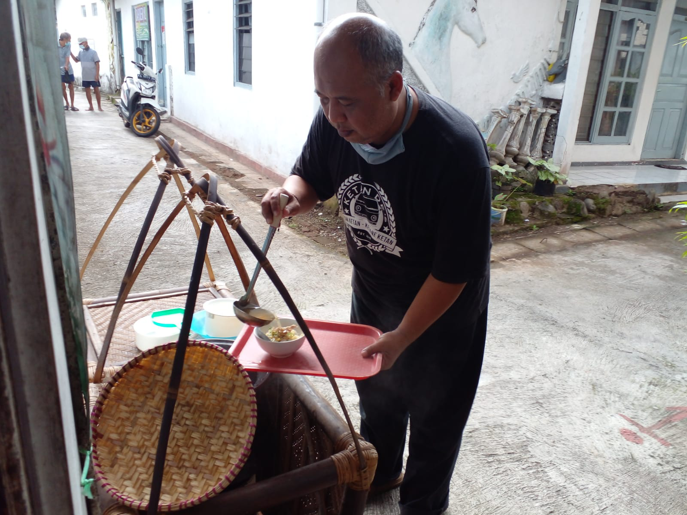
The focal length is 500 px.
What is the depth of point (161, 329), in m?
1.725
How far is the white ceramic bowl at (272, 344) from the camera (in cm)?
141.8
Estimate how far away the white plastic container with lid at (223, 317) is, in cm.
174.7
